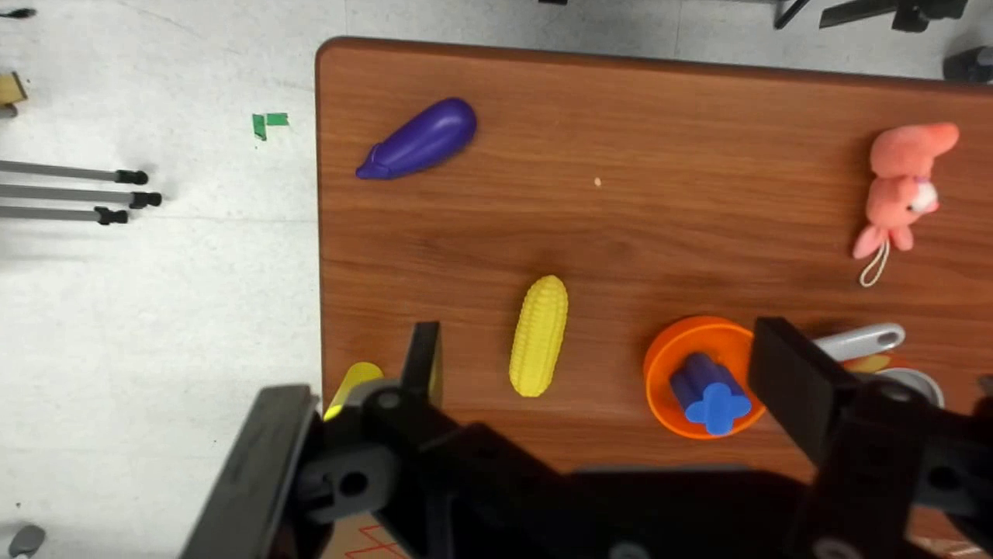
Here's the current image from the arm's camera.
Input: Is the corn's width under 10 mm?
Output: No
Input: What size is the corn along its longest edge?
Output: About 89 mm.
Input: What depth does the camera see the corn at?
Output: The camera is 390 mm from the corn.
